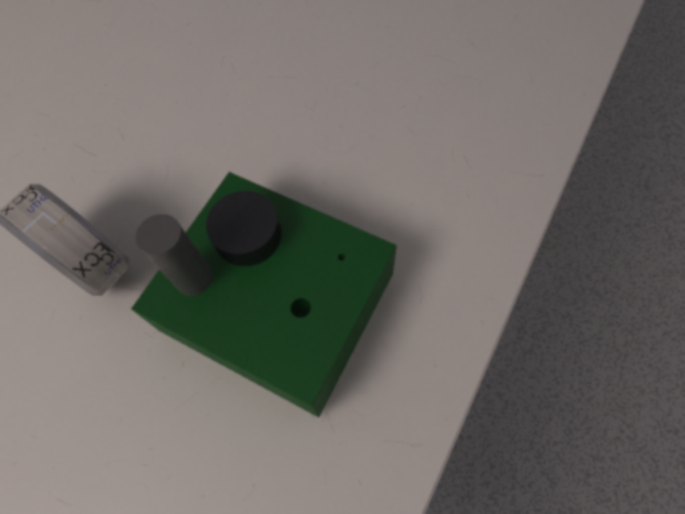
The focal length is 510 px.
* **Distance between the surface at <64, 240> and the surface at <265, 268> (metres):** 0.126
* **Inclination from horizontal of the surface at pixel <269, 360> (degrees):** 0
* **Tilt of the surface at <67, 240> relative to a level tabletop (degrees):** 40
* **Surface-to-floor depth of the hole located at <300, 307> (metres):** 0.024
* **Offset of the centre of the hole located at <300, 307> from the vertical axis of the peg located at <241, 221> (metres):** 0.064
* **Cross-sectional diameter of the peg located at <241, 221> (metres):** 0.046
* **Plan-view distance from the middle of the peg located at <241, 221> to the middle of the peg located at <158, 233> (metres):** 0.045
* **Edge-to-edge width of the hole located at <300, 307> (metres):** 0.013
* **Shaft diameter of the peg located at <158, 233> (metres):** 0.025
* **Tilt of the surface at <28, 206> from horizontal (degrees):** 7
